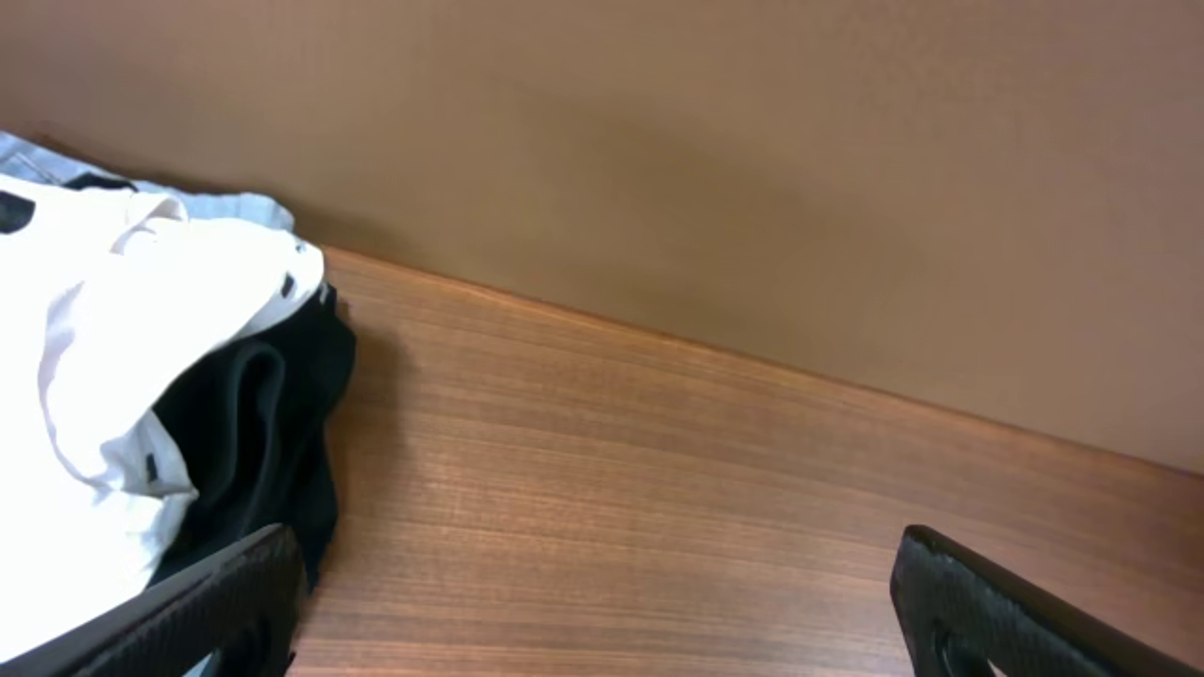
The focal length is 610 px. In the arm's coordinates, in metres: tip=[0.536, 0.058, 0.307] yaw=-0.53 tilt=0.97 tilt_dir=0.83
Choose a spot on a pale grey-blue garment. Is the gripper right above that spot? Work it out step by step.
Pale grey-blue garment: at (236, 204)
Going straight down, the gripper lands at: (439, 629)
Gap right in the picture ≈ -0.163 m
Gap up in the picture ≈ 0.239 m
Picture right, in the arm's axes = (cos(yaw), sin(yaw)) = (cos(-0.53), sin(-0.53)) = (0.863, -0.506)
Picture up, in the arm's axes = (-sin(yaw), cos(yaw)) = (0.506, 0.863)
Move = gap right × picture right + gap up × picture up = -0.163 × (0.863, -0.506) + 0.239 × (0.506, 0.863) = (-0.020, 0.289) m
New position = tip + move = (0.536, 0.058) + (-0.020, 0.289) = (0.516, 0.347) m
Length of the move = √((-0.020)² + 0.289²) = 0.290 m
Lined up (within 0.02 m)? 0.290 ≥ 0.02, so no
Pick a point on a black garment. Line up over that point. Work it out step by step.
Black garment: at (245, 407)
Going straight down, the gripper lands at: (439, 629)
Gap right in the picture ≈ -0.104 m
Gap up in the picture ≈ 0.081 m
Picture right, in the arm's axes = (cos(yaw), sin(yaw)) = (cos(-0.53), sin(-0.53)) = (0.863, -0.506)
Picture up, in the arm's axes = (-sin(yaw), cos(yaw)) = (0.506, 0.863)
Move = gap right × picture right + gap up × picture up = -0.104 × (0.863, -0.506) + 0.081 × (0.506, 0.863) = (-0.049, 0.123) m
New position = tip + move = (0.536, 0.058) + (-0.049, 0.123) = (0.487, 0.181) m
Length of the move = √((-0.049)² + 0.123²) = 0.132 m
Lined up before moving (within 0.02 m)? 0.132 ≥ 0.02, so no
